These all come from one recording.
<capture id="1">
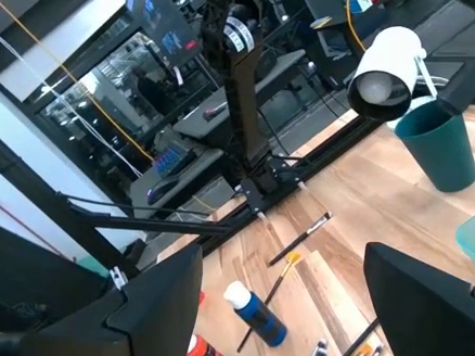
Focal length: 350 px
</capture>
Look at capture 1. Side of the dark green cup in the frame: right.
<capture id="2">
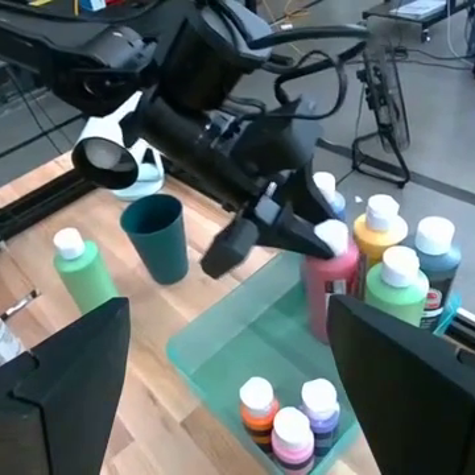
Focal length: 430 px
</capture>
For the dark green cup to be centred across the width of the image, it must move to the right.
